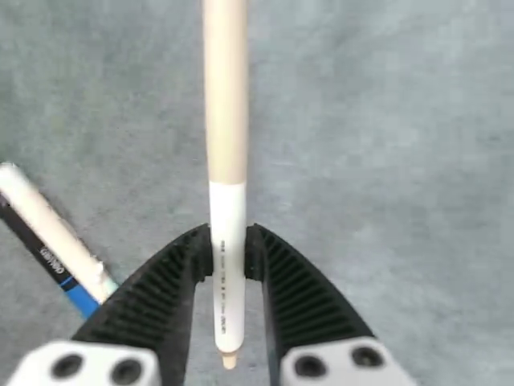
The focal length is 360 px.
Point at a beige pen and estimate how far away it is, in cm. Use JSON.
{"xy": [226, 121], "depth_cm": 10.5}
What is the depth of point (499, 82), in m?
0.153
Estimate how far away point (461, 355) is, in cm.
21.4
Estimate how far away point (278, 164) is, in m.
0.166
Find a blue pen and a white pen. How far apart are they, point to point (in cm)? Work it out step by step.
Blue pen: pixel (76, 293), depth ~ 18.3 cm
White pen: pixel (40, 218), depth ~ 16.7 cm
Difference across the image ~ 4.0 cm
Depth difference = 18.3 - 16.7 = 1.6 cm
Total distance = sqrt(difference across the image**2 + depth difference**2) = sqrt(4.0**2 + 1.6**2) = 4.3 cm
